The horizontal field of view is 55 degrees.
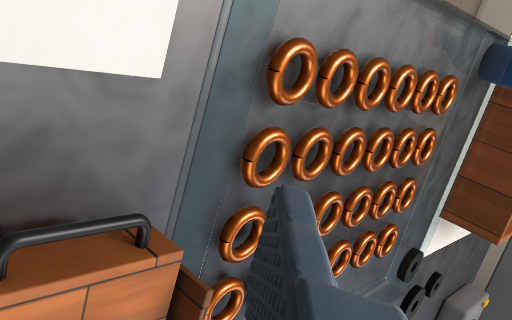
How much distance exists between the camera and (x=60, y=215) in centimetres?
35.0

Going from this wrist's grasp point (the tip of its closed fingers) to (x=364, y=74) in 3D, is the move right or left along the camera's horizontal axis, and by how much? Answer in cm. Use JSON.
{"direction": "right", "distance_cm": 12.1}

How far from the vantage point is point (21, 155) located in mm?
310

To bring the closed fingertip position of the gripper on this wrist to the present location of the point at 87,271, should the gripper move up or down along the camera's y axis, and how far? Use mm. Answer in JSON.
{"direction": "down", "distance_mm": 49}

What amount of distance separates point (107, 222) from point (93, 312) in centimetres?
6.0

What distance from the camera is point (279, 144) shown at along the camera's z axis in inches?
19.07

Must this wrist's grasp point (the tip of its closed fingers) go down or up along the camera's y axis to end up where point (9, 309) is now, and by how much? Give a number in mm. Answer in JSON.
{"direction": "down", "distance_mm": 63}

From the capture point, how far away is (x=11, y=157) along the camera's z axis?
30.6 centimetres

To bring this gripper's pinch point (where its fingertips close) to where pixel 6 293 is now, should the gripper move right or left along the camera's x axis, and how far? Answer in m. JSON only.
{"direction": "left", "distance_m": 0.138}

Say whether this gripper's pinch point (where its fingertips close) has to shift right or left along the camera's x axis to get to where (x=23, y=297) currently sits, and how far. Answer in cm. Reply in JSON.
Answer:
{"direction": "left", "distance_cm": 13.2}

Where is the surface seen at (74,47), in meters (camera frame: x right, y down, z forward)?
(-0.112, -0.070, 0.304)

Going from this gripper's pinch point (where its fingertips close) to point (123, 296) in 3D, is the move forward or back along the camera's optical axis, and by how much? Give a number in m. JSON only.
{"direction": "forward", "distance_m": 0.195}

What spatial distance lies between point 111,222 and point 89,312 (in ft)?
0.197

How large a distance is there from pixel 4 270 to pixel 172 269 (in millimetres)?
120

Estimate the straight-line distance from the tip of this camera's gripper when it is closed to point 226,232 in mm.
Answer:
342

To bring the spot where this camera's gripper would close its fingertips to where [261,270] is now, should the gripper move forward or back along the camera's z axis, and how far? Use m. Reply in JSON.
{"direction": "back", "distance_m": 0.022}

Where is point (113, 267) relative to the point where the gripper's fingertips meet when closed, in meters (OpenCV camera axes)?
(-0.094, 0.049, 0.178)

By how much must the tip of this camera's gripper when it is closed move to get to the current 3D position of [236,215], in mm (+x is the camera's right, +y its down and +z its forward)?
(-20, 34, 342)

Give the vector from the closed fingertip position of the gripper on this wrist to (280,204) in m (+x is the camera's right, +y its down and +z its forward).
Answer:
(0.005, -0.010, -0.018)

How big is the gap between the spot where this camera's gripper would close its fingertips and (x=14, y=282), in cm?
20.1
